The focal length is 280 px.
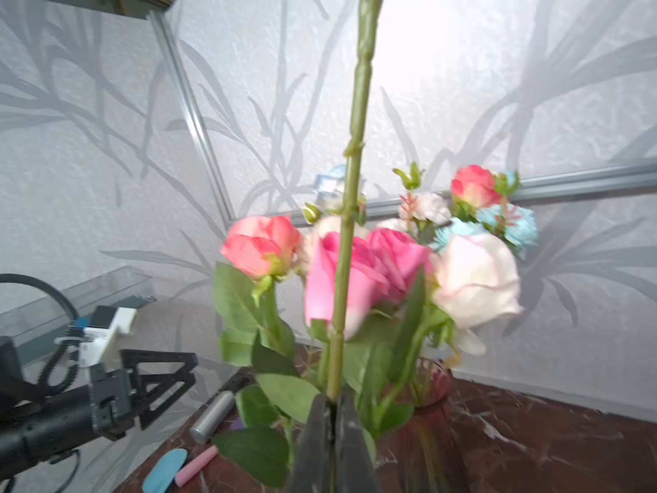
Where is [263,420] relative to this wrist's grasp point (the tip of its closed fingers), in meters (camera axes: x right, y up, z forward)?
(-0.056, -0.086, 0.139)

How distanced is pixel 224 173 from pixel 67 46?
40.1 centimetres

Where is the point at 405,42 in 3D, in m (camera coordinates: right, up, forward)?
(0.134, 0.331, 0.484)

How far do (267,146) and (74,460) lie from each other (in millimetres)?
789

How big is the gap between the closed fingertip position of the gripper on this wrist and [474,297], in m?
0.127

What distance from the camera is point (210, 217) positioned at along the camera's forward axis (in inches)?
33.92

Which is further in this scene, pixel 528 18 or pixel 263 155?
pixel 263 155

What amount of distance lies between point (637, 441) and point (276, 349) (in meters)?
0.595

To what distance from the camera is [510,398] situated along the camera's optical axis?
54.4 centimetres

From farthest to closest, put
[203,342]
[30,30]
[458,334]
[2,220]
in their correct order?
[203,342] → [30,30] → [2,220] → [458,334]

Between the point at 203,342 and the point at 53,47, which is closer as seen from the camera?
the point at 53,47

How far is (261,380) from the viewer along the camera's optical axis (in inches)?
6.80

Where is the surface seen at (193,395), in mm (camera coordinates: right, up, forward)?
(-393, -404, 803)

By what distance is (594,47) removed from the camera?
0.371 meters

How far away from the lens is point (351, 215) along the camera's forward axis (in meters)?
0.082

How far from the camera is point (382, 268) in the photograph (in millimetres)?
172

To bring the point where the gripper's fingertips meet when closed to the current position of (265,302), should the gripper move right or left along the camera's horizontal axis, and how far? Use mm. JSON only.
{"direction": "left", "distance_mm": 58}

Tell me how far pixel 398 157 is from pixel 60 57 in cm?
74.8

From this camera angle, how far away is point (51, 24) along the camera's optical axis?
0.589m

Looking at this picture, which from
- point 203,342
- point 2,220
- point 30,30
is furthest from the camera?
point 203,342

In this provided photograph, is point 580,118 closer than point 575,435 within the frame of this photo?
Yes

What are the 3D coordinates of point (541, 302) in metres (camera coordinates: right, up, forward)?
(0.399, -0.099, 0.514)

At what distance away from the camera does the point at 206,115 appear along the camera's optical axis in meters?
0.797

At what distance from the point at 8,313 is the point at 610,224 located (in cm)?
106.0

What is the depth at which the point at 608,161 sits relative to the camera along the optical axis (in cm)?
39.8

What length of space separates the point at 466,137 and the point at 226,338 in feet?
1.590

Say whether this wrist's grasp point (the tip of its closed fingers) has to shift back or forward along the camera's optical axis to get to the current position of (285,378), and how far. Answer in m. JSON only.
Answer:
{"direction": "forward", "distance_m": 0.075}
